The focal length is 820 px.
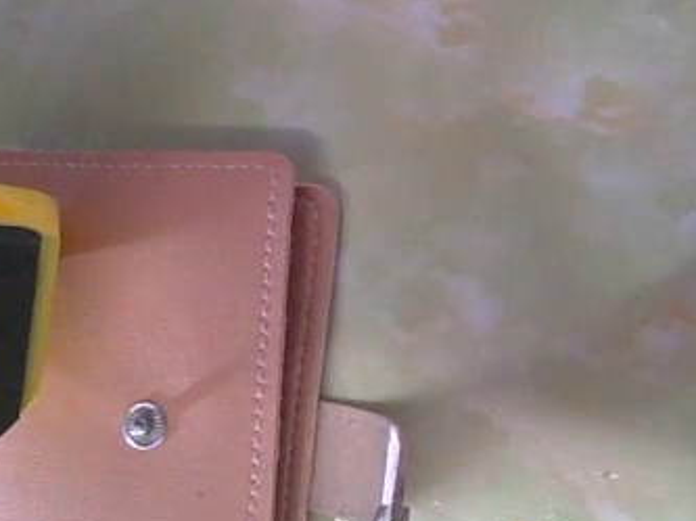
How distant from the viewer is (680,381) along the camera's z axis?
0.137 metres

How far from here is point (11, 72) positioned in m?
0.180

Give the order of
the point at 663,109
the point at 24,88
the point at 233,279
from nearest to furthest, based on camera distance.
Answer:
the point at 663,109, the point at 233,279, the point at 24,88

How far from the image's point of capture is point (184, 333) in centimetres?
16.1

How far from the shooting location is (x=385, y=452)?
15.4 centimetres

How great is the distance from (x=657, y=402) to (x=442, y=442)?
0.128 ft

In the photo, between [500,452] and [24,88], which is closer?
[500,452]

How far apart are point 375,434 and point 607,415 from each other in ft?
0.140

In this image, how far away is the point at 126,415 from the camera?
0.167m

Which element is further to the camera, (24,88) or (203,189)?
(24,88)

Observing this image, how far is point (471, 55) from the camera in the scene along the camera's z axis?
14.6 centimetres

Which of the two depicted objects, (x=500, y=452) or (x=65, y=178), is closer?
(x=500, y=452)

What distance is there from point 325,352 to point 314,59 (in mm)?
56

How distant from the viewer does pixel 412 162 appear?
0.494 ft

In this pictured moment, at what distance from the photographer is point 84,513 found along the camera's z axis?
0.171 metres

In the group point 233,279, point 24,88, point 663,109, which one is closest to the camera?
point 663,109

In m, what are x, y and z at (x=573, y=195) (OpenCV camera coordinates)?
(0.040, -0.011, 0.141)

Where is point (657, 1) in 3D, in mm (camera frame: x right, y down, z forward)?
(52, -44, 135)

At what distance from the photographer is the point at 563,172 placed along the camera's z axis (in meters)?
0.141

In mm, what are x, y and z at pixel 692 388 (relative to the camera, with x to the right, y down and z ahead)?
(58, 22, 136)

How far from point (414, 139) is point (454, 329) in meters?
0.036

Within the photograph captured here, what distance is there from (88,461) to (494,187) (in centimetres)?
10.0
